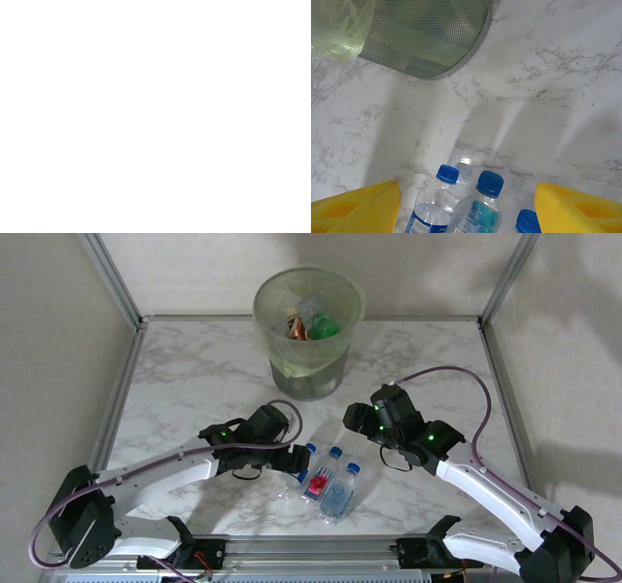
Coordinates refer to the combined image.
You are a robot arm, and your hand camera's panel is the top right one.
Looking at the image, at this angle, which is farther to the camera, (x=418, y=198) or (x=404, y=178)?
(x=404, y=178)

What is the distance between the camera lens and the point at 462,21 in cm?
25.3

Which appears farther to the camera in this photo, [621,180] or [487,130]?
[487,130]

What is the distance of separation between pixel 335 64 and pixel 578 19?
60.8 cm

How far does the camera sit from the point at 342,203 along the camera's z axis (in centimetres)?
7.0

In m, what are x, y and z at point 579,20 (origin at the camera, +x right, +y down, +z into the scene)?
(0.143, -0.123, 0.239)

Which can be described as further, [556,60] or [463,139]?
[463,139]

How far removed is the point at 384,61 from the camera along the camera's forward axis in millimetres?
256

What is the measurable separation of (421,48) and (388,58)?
0.046 m

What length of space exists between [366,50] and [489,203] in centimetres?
24.6

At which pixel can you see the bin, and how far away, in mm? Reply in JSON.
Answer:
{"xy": [428, 39], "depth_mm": 237}

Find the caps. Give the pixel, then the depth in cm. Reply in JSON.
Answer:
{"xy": [490, 182], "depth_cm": 22.8}

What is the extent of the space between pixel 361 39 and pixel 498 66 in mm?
181

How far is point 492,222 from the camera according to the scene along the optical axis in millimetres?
250

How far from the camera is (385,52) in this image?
230 millimetres

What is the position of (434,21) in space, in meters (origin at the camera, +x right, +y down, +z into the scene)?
(-0.037, -0.113, 0.223)

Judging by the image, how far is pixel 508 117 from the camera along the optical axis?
0.881 feet

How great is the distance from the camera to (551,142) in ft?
0.774

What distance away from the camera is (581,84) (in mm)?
228
